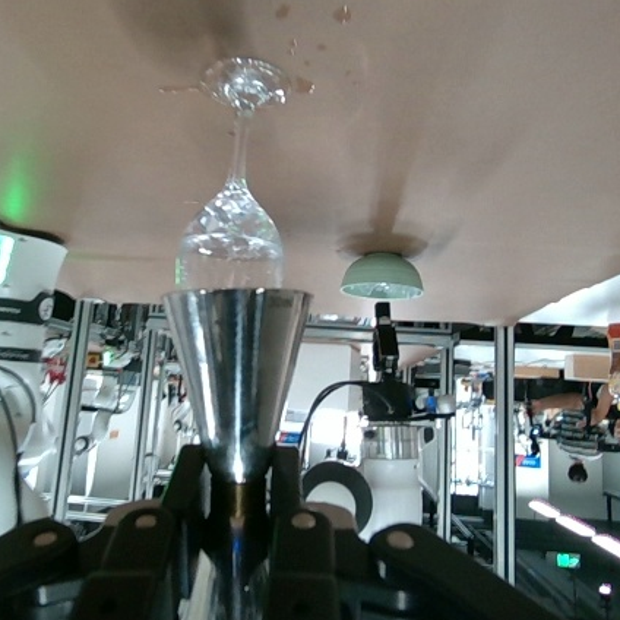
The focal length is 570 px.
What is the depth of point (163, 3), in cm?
35.1
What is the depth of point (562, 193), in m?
0.61
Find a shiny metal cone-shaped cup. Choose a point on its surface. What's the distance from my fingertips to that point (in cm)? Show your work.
Where the fingertips would meet: pixel (238, 499), depth: about 16.4 cm
Shiny metal cone-shaped cup: pixel (237, 337), depth: about 13.7 cm
Ahead = object depth - fingertip depth = 13.7 - 16.4 = -2.7 cm
Right of the fingertips: about 0.2 cm
Down from the fingertips: about -5.0 cm
Total distance = sqrt(ahead^2 + right^2 + down^2) = sqrt((-2.7)^2 + 0.2^2 + (-5.0)^2) = 5.7 cm
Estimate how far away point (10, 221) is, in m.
0.87
